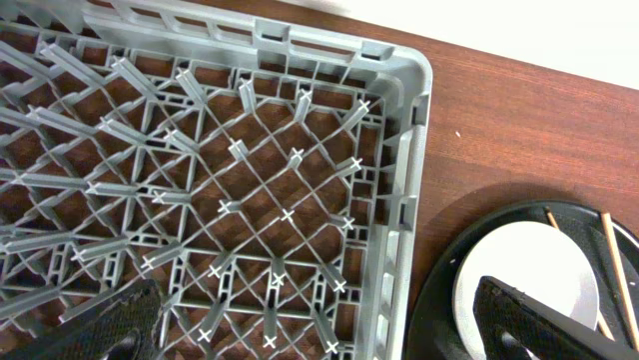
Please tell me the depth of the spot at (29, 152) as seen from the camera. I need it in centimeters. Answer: About 32.9 centimeters
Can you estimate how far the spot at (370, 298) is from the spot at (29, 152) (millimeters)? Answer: About 381 millimeters
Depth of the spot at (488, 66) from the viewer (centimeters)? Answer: About 41.8 centimeters
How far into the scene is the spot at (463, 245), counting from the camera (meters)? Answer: About 0.379 meters
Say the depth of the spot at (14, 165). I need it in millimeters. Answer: About 324 millimeters
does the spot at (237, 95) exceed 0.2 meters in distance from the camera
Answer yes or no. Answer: Yes
